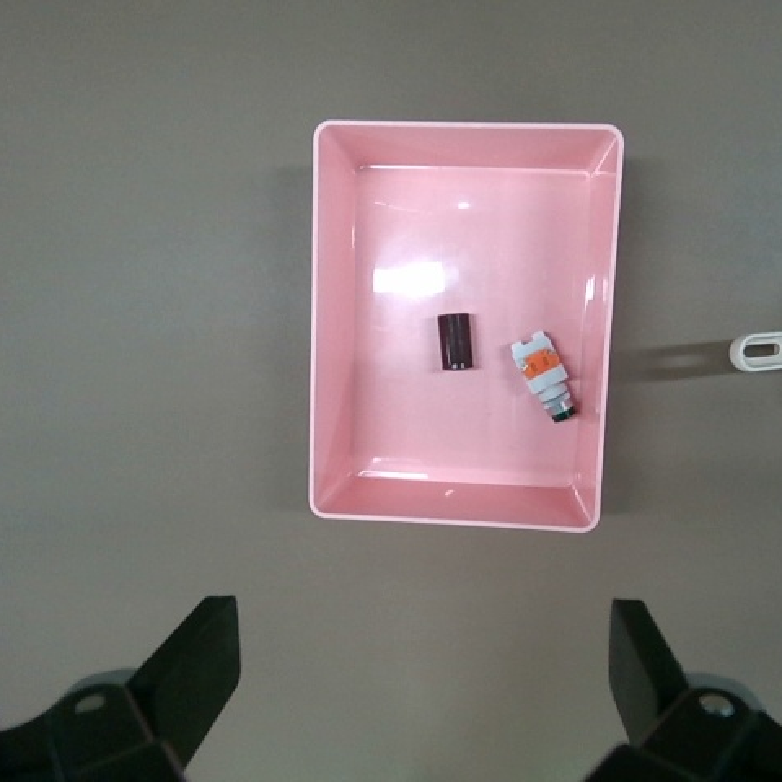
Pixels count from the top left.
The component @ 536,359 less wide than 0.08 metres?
yes
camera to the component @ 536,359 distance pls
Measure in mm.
581 millimetres
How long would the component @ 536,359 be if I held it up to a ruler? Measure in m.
0.077 metres
